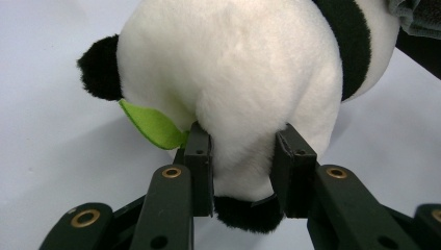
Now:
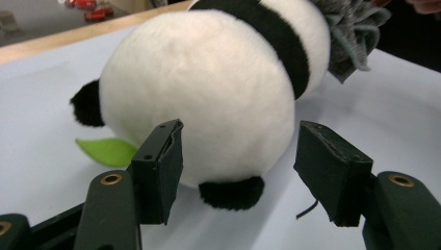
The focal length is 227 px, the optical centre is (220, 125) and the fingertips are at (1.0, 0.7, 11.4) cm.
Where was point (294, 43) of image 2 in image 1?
[361, 39]
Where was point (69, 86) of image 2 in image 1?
[73, 28]
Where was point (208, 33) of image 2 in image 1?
[272, 5]
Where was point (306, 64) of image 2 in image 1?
[365, 67]
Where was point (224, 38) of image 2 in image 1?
[289, 16]
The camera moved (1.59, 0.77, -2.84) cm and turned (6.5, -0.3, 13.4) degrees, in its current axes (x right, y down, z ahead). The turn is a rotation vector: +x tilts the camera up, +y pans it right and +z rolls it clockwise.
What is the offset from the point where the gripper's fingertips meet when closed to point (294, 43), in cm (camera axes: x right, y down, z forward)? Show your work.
Same point in image 1: (361, 39)
Lens distortion: small
Without the rotation = (361, 39) rotated by (-6.5, 0.3, -13.4) degrees = (337, 38)
Parallax in x = 337 - 294 = 43 px
Pixels from centre = 337 - 220 = 117 px
Depth = (focal length × move right - pixels from centre × move ahead) / parallax = (227 × 1.59 - 117 × (-2.84)) / 43 = (360.93 - (-332.28)) / 43 = 693.21 / 43 = 16.1 cm
Right of the camera = (x - centre x) × depth / focal length = (294 - 220) × 16.1 / 227 = 5.2 cm
Down from the camera = (y - centre y) × depth / focal length = (43 - 125) × 16.1 / 227 = -5.8 cm
Offset = (right, down, depth) - fingertips = (5.2, -5.8, 16.1) - (1.0, 0.7, 11.4) = (4.2, -6.5, 4.7) cm
Would the fingertips close on that exact spot? no
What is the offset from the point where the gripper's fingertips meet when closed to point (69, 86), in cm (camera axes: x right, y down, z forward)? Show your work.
Same point in image 1: (73, 28)
Lens distortion: small
Without the rotation = (73, 28) rotated by (-6.5, 0.3, -13.4) degrees = (64, 92)
Parallax in y = 92 - 86 = 6 px, too small to triangulate
Depth ≈ 23.9 cm
Right of the camera ≈ -16.2 cm
Down from the camera ≈ -4.1 cm
Offset = (right, down, depth) - fingertips = (-16.2, -4.1, 23.9) - (1.0, 0.7, 11.4) = (-17.2, -4.8, 12.5) cm
Would the fingertips close on that exact spot? no
